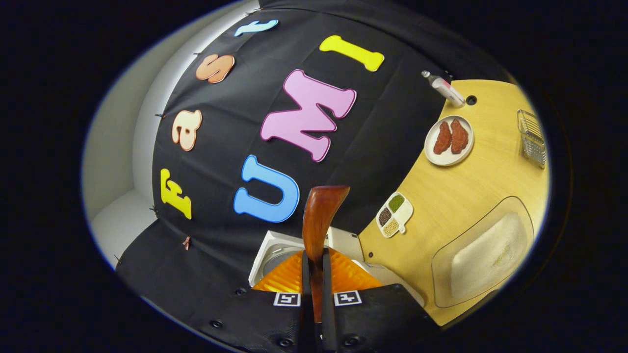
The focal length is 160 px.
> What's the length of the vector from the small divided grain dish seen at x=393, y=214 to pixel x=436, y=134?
Roughly 14.7 inches.
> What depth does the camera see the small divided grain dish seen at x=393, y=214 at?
It's 20.4 inches away.
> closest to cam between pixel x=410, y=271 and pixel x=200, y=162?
pixel x=410, y=271
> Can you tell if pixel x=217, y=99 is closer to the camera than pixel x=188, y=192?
yes
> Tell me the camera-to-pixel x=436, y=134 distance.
Around 16.3 inches.
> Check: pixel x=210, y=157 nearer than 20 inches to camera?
no
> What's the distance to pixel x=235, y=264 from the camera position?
Somewhere near 30.0 inches.
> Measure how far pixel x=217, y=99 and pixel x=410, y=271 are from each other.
Best guess: 42.7 inches.
